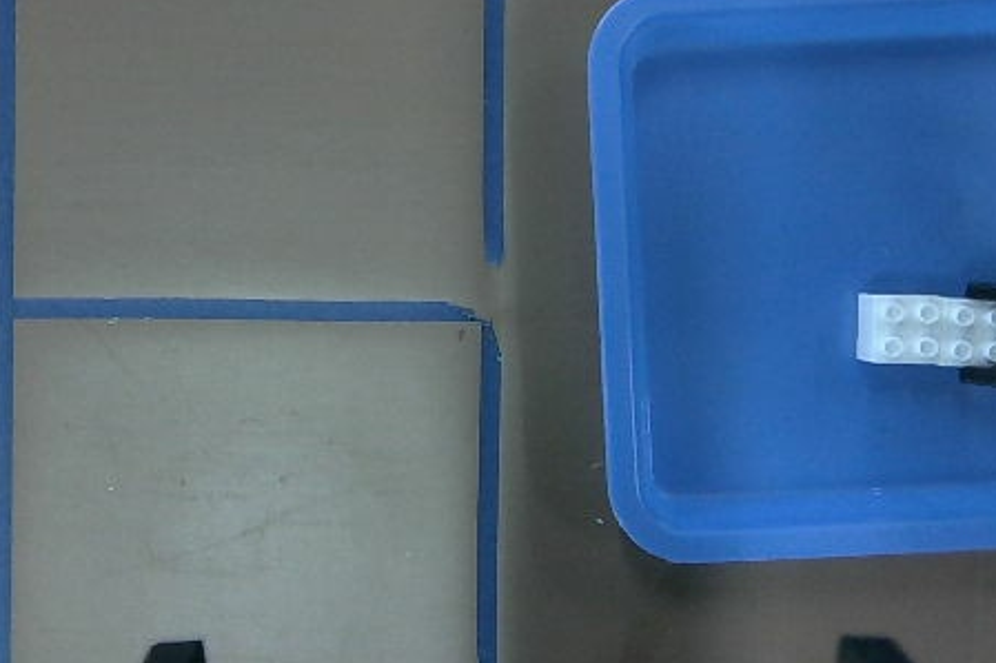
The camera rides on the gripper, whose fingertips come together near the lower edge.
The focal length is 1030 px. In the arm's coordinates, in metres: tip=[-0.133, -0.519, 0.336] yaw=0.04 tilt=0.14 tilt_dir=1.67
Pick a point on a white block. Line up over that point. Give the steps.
White block: at (908, 331)
Spot straight below the gripper: (486, 419)
Offset right in the image ≈ 0.198 m
Offset up in the image ≈ 0.038 m
Image right, in the arm's axes = (cos(yaw), sin(yaw)) = (cos(0.04), sin(0.04)) = (0.999, 0.040)
Image up, in the arm's axes = (-sin(yaw), cos(yaw)) = (-0.040, 0.999)
Move = offset right × image right + offset up × image up = 0.198 × (0.999, 0.040) + 0.038 × (-0.040, 0.999) = (0.196, 0.046) m
Target = tip + move = (-0.133, -0.519) + (0.196, 0.046) = (0.063, -0.473) m
Length of the move = √(0.196² + 0.046²) = 0.201 m
Already lined up (within 0.02 m)? 0.201 ≥ 0.02, so no
